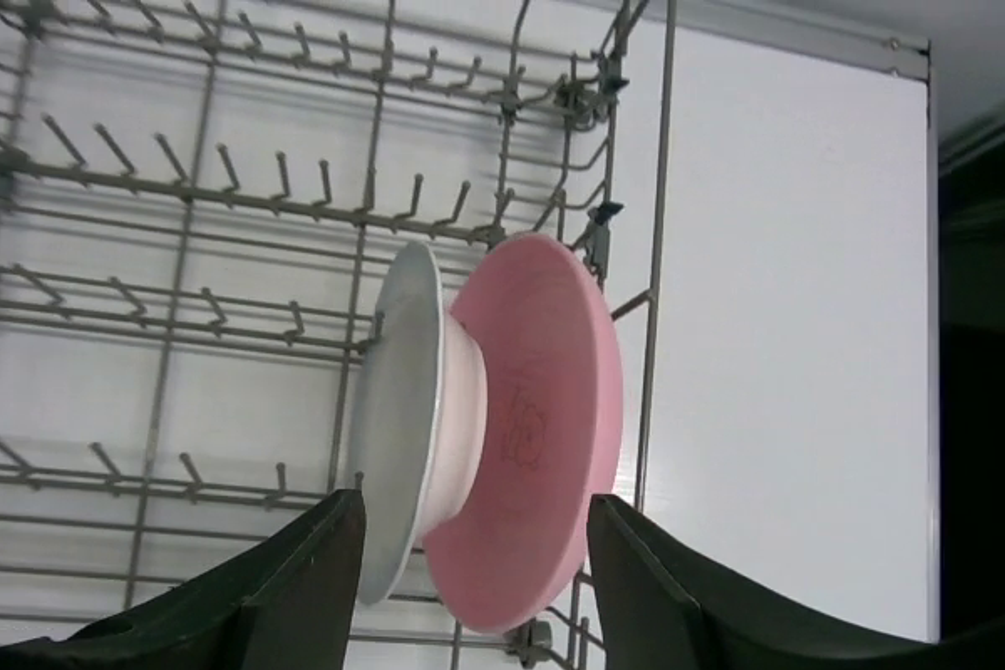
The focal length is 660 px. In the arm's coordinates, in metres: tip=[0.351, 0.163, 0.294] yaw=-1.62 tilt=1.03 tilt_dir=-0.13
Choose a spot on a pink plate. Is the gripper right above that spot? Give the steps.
Pink plate: pixel (545, 419)
Going straight down, the gripper lands at: (427, 514)
Error right in the image ≈ 0.053 m
Error up in the image ≈ 0.042 m
Image right, in the arm's axes = (cos(yaw), sin(yaw)) = (cos(-1.62), sin(-1.62)) = (-0.049, -0.999)
Image up, in the arm's axes = (-sin(yaw), cos(yaw)) = (0.999, -0.049)
Move = error right × image right + error up × image up = 0.053 × (-0.049, -0.999) + 0.042 × (0.999, -0.049) = (0.039, -0.055) m
Target = tip + move = (0.351, 0.163) + (0.039, -0.055) = (0.390, 0.108) m
Length of the move = √(0.039² + (-0.055)²) = 0.067 m
Lined up (within 0.02 m)? 0.067 ≥ 0.02, so no
